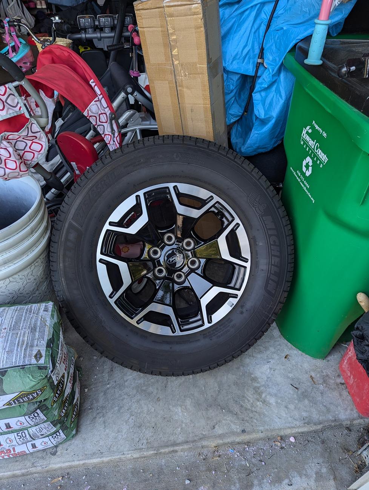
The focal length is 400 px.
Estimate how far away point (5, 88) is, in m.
1.215
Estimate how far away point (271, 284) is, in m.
1.329
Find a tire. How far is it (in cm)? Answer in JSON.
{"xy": [156, 173], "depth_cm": 130.6}
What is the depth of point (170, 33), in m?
1.284
